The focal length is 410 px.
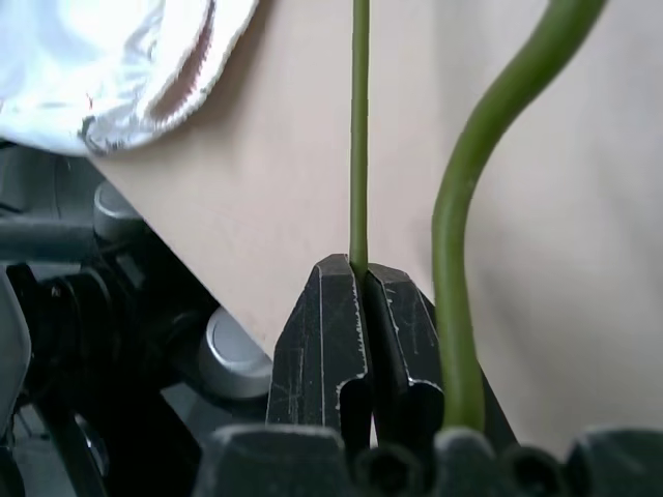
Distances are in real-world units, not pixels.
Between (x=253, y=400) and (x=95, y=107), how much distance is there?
0.240 metres

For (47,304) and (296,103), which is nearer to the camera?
(296,103)

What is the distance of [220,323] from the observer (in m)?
0.353

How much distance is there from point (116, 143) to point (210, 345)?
19.4 cm

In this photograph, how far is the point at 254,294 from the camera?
0.649 ft

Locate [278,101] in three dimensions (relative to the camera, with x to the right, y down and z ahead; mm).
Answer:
(-22, -65, 184)

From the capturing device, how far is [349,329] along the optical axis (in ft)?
0.211

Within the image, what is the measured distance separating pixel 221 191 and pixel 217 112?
0.040m

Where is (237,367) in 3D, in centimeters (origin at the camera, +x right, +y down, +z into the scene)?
(-7.4, 10.0, 34.1)

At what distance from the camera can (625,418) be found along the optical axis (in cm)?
12.2

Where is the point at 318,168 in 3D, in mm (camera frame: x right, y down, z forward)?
(-3, -33, 173)

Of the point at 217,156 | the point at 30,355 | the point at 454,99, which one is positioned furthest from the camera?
the point at 30,355

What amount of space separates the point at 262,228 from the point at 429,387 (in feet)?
0.475

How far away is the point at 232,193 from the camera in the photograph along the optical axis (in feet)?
0.660

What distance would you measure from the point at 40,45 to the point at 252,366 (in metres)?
0.282

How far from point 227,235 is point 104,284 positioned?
22.6cm

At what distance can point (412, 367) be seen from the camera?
0.195 feet

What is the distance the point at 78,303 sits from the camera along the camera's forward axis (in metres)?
0.348

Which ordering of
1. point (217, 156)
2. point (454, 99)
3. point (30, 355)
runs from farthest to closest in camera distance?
point (30, 355)
point (217, 156)
point (454, 99)

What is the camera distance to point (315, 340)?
0.208 feet

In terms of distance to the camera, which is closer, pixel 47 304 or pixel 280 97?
pixel 280 97

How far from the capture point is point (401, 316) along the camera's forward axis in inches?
2.66

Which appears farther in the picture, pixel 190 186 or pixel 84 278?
pixel 84 278
